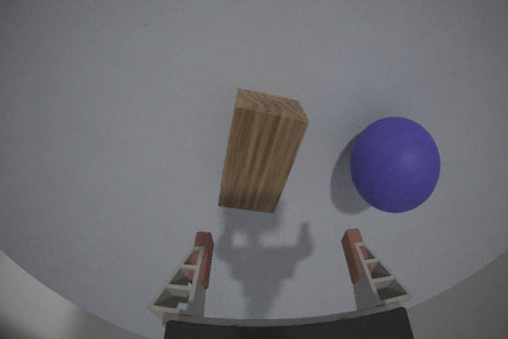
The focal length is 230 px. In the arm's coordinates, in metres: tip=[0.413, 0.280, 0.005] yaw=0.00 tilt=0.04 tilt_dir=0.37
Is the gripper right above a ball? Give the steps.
Ball: pixel (394, 165)
Spot straight below the gripper: (272, 182)
Gap right in the picture ≈ 0.067 m
Gap up in the picture ≈ 0.028 m
Picture right, in the arm's axes = (cos(yaw), sin(yaw)) = (cos(0.00), sin(0.00)) = (1.000, 0.000)
Picture up, in the arm's axes = (-sin(yaw), cos(yaw)) = (0.000, 1.000)
Move = gap right · picture right + gap up · picture up = 0.067 · (1.000, 0.000) + 0.028 · (0.000, 1.000) = (0.067, 0.028) m
New position = tip + move = (0.413, 0.280) + (0.067, 0.028) = (0.480, 0.308) m
Distance to move = √(0.067² + 0.028²) = 0.073 m
Lined up (within 0.02 m)? 0.073 ≥ 0.02, so no
